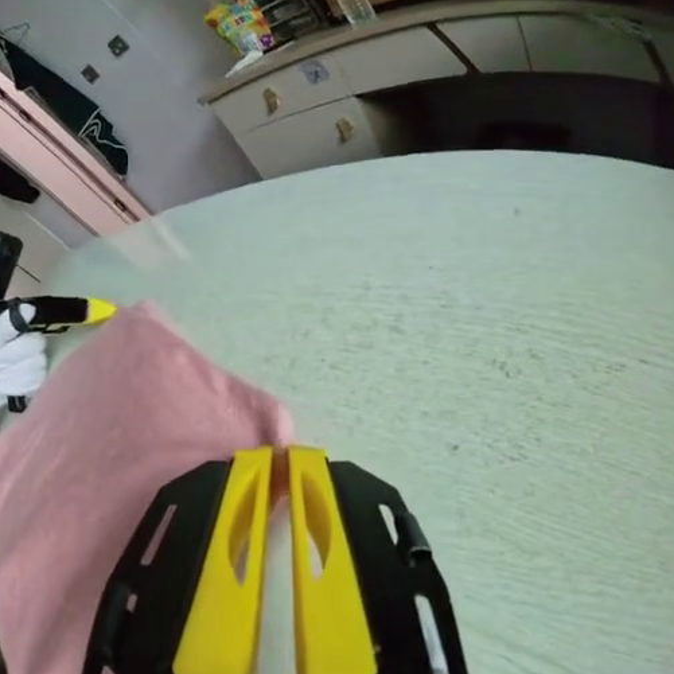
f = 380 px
Prompt: What's the depth of the spot at pixel column 190, row 595 in this frame, in inches? Number only.
Response: 2.3

Prompt: Next: the spot at pixel column 439, row 398 or the spot at pixel column 350, row 501, which is closer to the camera?
Response: spot at pixel column 350, row 501

Prompt: nearer the camera? the spot at pixel column 400, row 604 or the spot at pixel column 57, row 151
Response: spot at pixel column 400, row 604

Prompt: Is the separation between the spot at pixel column 436, row 467 and the camera under 4 inches? True or false?
Response: False.

Prompt: Need depth of the spot at pixel column 152, row 195 from the camera. I need it in inches. Number only.
Response: 92.1

Prompt: Give an estimate of the distance between the spot at pixel column 190, row 595 and the spot at pixel column 400, row 604. I need it in inches. Number only.
Response: 1.7

Prompt: Please compute the straight-line distance between the spot at pixel column 436, row 467 and the spot at pixel column 439, row 398. I need it in inches. Number only.
Response: 1.5

